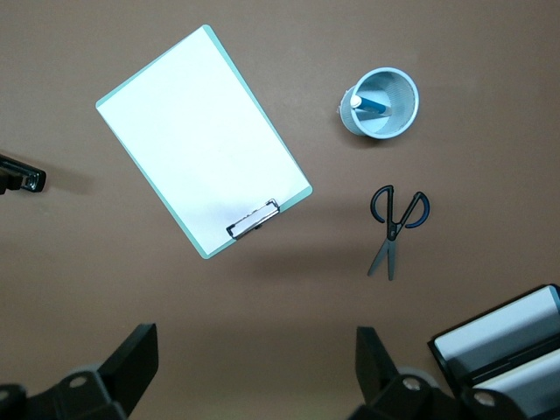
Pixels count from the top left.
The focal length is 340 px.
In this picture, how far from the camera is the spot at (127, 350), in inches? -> 4.9 inches.
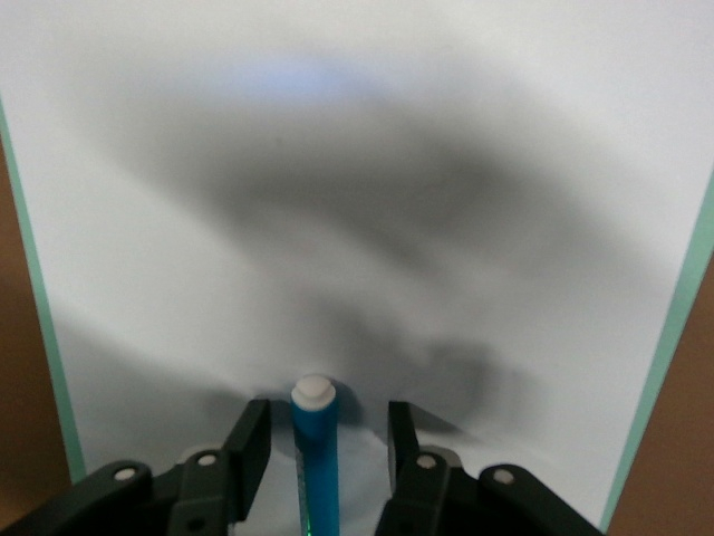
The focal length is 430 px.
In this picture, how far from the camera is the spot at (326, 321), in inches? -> 5.8 inches.
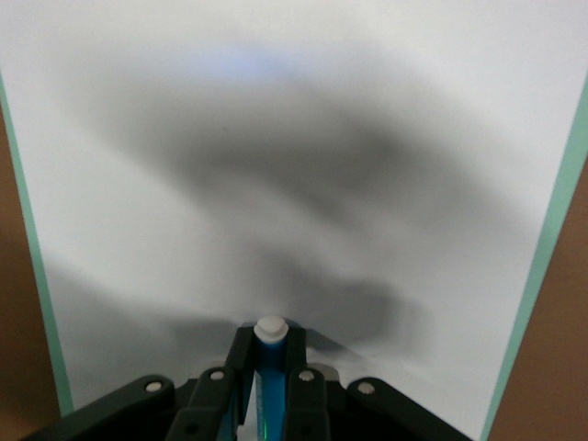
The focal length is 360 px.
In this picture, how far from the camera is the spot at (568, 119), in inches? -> 4.9 inches.
